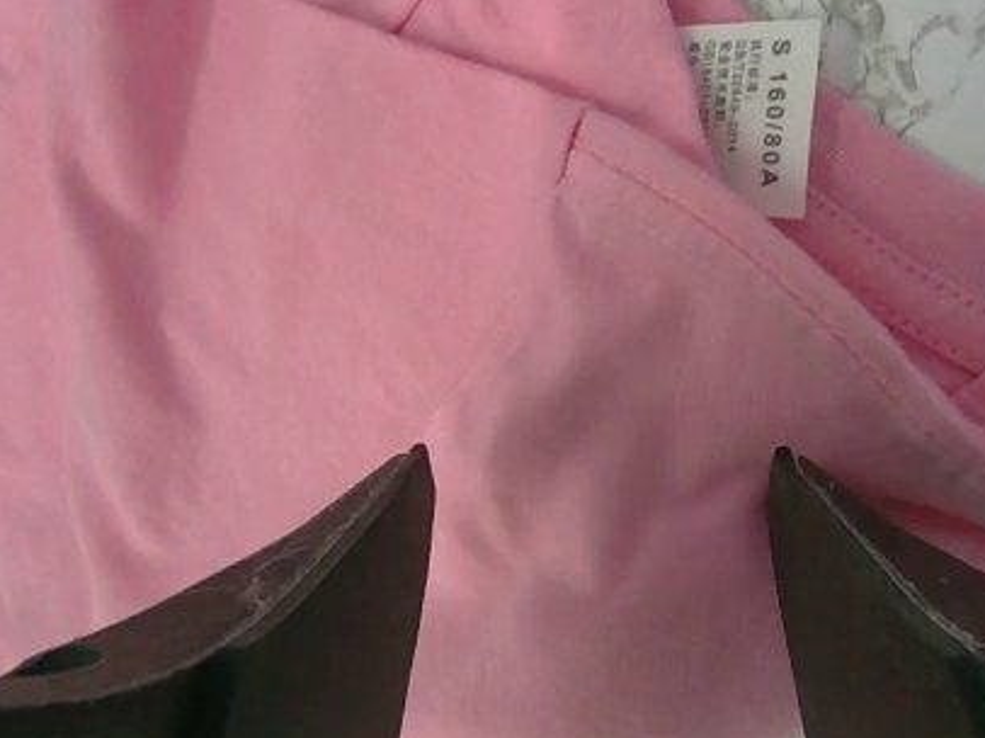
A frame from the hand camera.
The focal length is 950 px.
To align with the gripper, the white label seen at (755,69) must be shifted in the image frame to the left.
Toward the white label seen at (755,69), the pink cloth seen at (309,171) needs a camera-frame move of 8.3 centimetres right, 1.1 centimetres up and 3.0 centimetres back.
